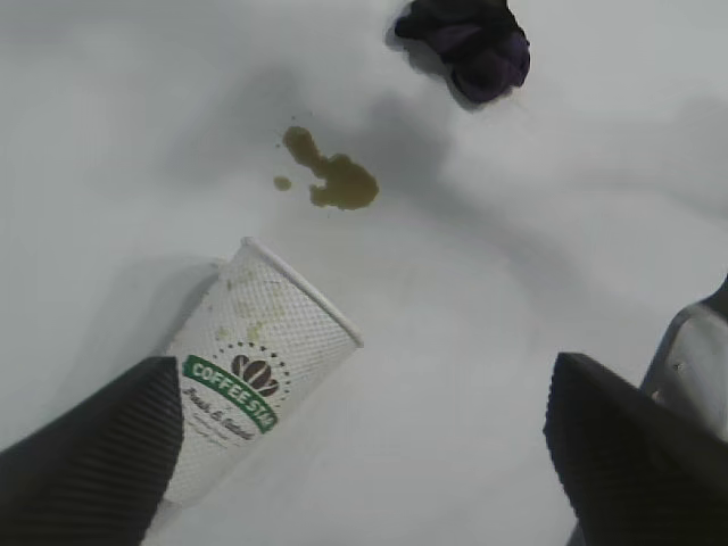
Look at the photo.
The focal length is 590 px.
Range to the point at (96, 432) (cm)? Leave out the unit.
8.8
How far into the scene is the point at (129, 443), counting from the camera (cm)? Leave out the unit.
9.8
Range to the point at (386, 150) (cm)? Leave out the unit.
39.8
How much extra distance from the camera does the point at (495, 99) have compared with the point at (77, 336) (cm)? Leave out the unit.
10.5
